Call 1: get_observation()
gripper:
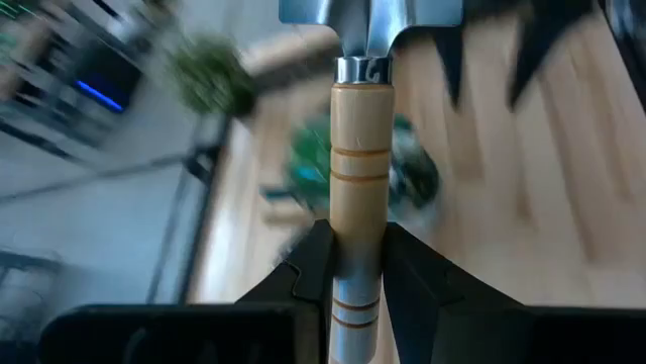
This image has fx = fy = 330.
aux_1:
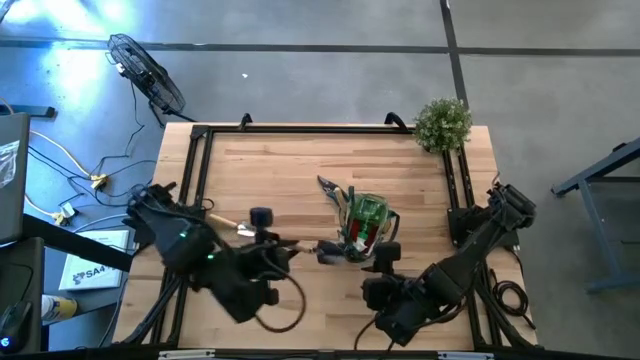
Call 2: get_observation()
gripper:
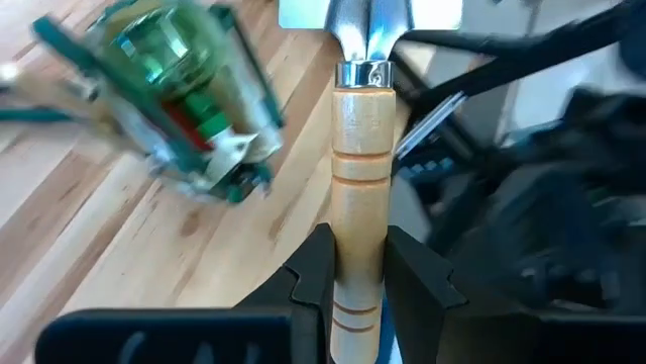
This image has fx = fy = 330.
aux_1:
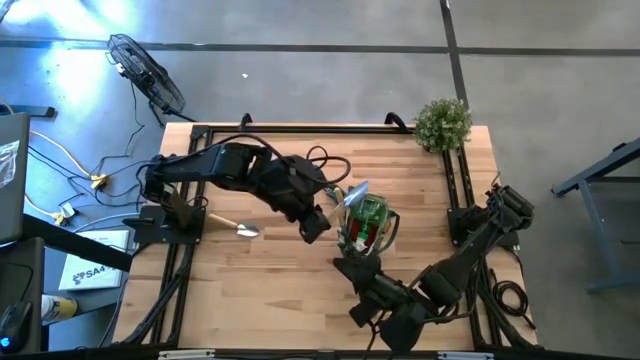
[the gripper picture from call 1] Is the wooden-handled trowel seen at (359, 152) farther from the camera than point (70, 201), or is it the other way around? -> Point (70, 201)
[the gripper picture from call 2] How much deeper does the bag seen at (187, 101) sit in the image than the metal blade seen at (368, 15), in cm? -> About 22.5 cm
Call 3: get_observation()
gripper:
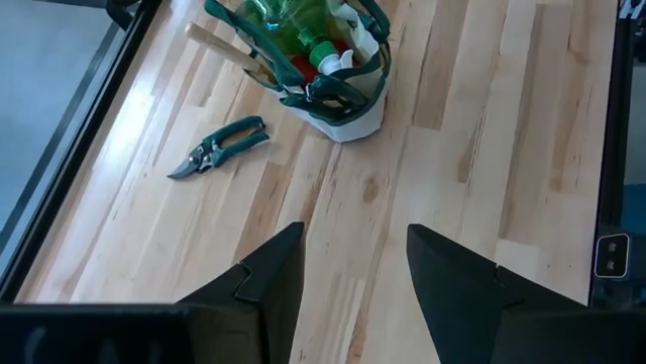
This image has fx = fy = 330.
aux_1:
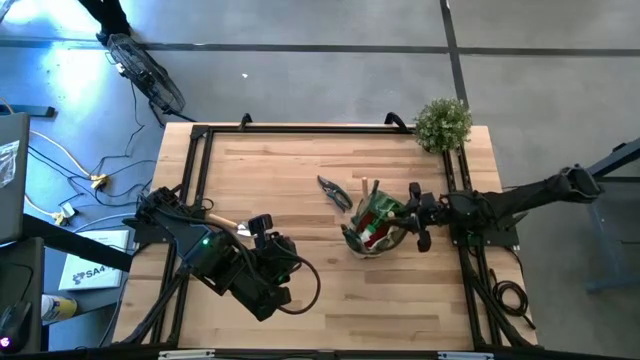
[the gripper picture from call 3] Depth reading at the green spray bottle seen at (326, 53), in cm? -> About 31.2 cm
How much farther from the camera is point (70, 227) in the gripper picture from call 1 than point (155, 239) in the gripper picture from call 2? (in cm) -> 244.1 cm
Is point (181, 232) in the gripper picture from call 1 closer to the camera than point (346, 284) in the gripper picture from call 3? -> No
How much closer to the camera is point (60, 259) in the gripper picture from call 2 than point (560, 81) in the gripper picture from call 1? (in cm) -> 11.7 cm
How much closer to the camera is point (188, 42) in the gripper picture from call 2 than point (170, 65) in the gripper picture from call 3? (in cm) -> 26.7 cm
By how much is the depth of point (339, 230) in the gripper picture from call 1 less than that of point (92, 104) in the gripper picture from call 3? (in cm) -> 45.7 cm
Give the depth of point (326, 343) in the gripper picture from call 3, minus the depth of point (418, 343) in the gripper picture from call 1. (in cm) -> 30.6 cm
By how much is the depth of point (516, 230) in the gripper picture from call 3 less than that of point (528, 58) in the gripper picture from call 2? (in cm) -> 11.0 cm
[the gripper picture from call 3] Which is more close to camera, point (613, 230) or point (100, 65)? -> Point (613, 230)
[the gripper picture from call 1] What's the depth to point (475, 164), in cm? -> About 46.7 cm
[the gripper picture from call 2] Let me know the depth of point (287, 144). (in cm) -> About 50.5 cm
